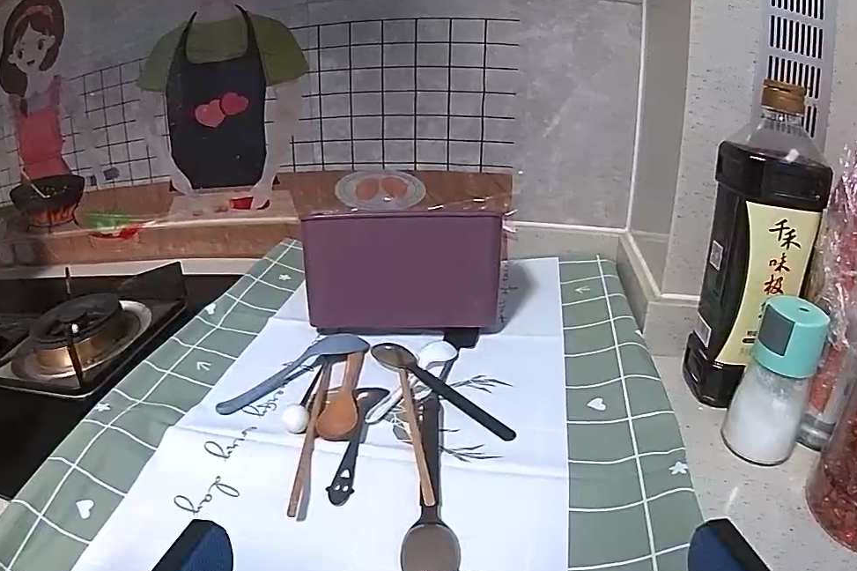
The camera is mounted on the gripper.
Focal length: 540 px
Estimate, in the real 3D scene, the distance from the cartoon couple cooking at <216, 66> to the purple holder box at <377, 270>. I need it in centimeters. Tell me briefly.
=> They're about 40.7 centimetres apart.
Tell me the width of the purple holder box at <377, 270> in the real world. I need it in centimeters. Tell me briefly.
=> Approximately 11.2 centimetres.
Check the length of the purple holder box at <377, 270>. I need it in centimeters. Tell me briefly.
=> Roughly 17.8 centimetres at its longest.
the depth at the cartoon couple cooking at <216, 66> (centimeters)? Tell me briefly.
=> Roughly 58.2 centimetres from the viewpoint.
